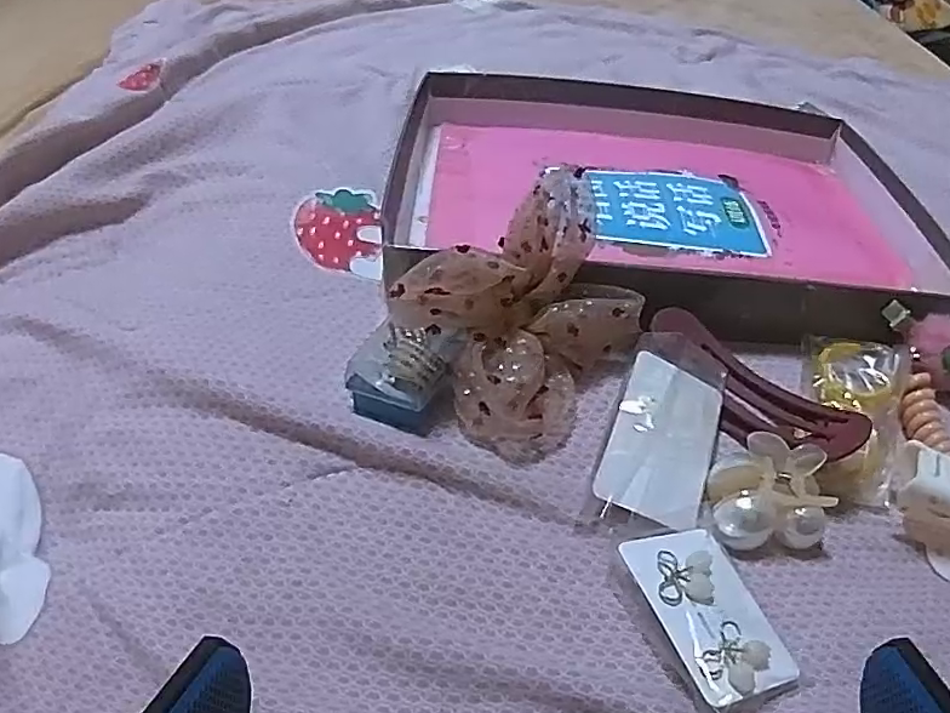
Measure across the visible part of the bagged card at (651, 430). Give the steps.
Physical span ≈ 4.1 cm
Opposite edges: (612, 422), (714, 445)
Apparent span = √((714 - 612)² + (445 - 422)²) = 105 px
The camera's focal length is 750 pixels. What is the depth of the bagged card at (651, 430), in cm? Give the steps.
Depth = focal length · physical span / apparent span = 750 · 4.1 / 105 = 29.3 cm
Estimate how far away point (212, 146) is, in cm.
40.0
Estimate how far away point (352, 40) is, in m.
0.547
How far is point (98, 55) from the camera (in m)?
0.573
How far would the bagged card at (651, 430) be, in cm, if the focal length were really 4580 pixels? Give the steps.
Depth = focal length · physical span / apparent span = 4580 · 4.1 / 105 = 178.8 cm
